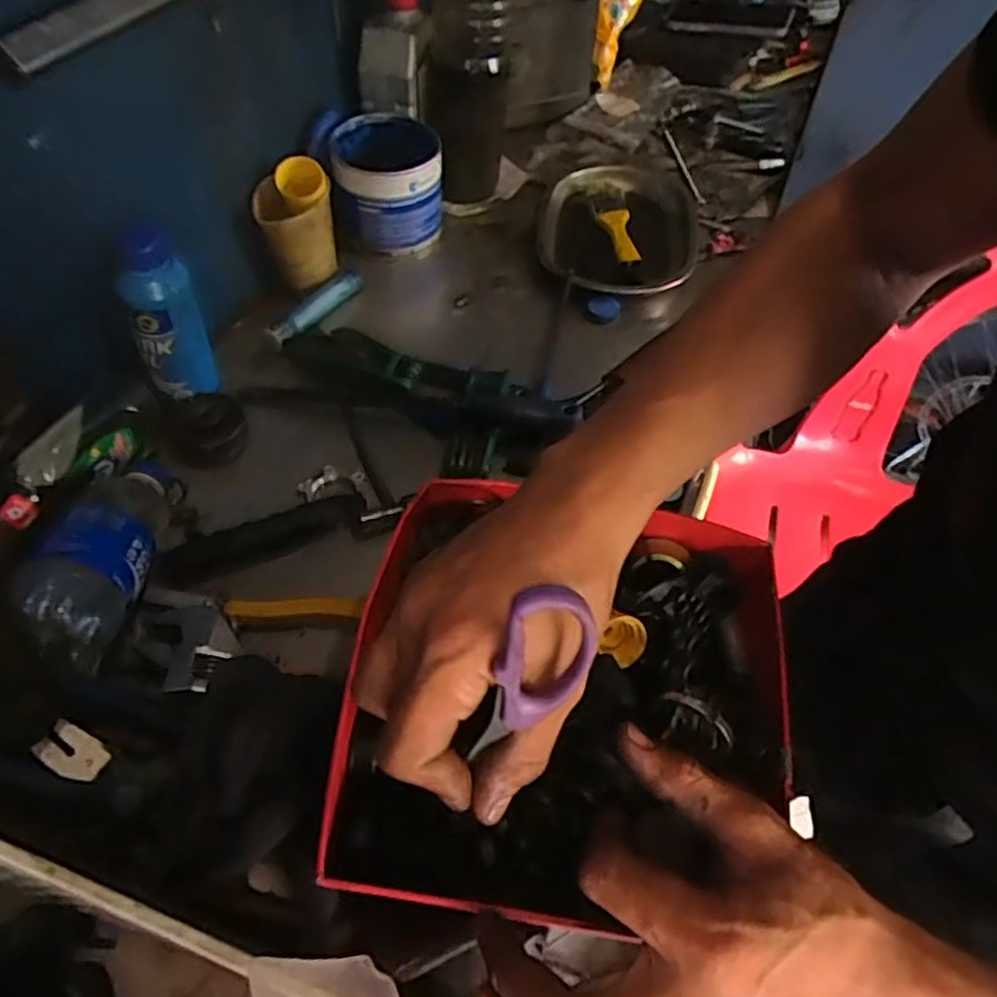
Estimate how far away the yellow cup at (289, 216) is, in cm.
61.8
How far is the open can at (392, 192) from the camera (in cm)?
69.2
